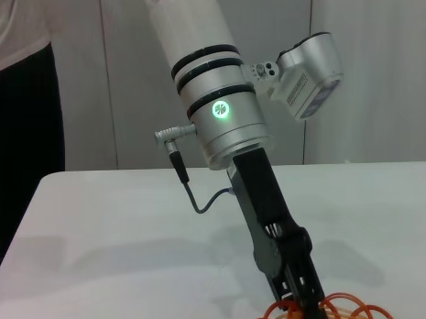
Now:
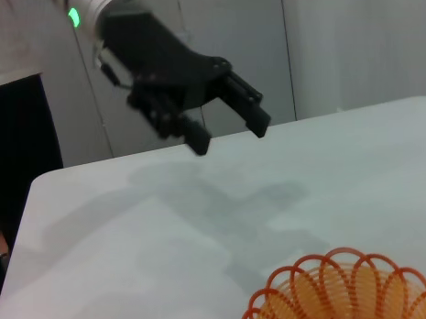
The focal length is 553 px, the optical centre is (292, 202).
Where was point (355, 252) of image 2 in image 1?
[355, 300]
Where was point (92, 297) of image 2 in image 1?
[84, 297]
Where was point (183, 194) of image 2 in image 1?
[189, 212]
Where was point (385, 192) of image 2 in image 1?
[387, 247]
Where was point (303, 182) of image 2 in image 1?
[309, 223]
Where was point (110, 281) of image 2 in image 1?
[104, 284]
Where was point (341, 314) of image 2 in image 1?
out of view
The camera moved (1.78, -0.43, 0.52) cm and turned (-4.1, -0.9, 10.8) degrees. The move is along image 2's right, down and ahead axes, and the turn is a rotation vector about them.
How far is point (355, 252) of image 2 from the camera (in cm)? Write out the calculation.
Match in image 1: (355, 300)
Lens distortion: small
With the camera's turn undone = (355, 300) rotated by (4.1, 0.9, -10.8) degrees = (377, 246)
Shift in x = 377 - 355 = 22 px
Pixels from centre = 377 - 292 = 85 px
Depth = (focal length · move right - pixels from centre · move ahead) / shift = (553 · 1.78 - 85 · 0.52) / 22 = (984.34 - 44.2) / 22 = 940.14 / 22 = 42.7 cm
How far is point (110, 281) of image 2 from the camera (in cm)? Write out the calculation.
Match in image 1: (104, 284)
Lens distortion: small
With the camera's turn undone = (104, 284) rotated by (4.1, 0.9, -10.8) degrees = (130, 276)
Shift in x = 130 - 110 = 20 px
Pixels from centre = 130 - 292 = -162 px
Depth = (focal length · move right - pixels from centre · move ahead) / shift = (553 · 1.78 - (-162) · 0.52) / 20 = (984.34 - (-84.24)) / 20 = 1068.58 / 20 = 53.4 cm
